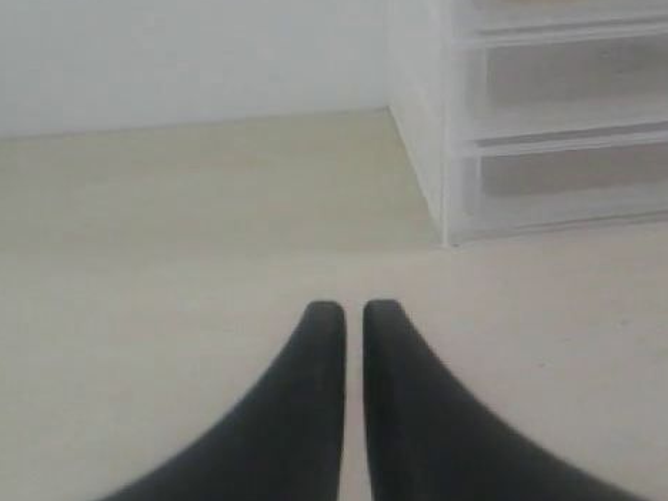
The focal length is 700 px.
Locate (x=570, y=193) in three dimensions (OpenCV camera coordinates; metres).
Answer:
(0.164, -0.040, 0.484)

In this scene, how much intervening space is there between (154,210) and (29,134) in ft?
0.727

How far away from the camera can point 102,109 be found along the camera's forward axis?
0.670 meters

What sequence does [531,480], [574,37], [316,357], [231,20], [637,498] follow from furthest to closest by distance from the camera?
1. [231,20]
2. [574,37]
3. [637,498]
4. [316,357]
5. [531,480]

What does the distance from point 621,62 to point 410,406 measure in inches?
16.10

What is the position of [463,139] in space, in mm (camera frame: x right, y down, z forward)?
(83, -71, 444)

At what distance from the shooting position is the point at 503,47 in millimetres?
416

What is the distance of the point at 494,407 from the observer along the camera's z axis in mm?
369

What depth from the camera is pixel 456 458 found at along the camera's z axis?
0.070m

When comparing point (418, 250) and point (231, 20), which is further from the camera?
point (231, 20)

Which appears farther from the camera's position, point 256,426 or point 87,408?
point 87,408

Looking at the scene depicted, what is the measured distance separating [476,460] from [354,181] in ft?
1.649

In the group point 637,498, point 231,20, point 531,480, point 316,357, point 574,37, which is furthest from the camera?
point 231,20

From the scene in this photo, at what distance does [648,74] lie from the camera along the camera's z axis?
435mm

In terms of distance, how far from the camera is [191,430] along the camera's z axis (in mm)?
366

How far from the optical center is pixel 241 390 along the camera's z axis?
0.386 m

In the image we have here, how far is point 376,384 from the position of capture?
9.1cm

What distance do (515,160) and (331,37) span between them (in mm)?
257

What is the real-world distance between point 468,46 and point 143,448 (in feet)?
0.926

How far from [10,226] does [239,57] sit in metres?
0.249

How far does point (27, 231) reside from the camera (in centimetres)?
52.5

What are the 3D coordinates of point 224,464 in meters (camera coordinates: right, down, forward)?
(-0.010, 0.020, 0.069)

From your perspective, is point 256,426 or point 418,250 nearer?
point 256,426
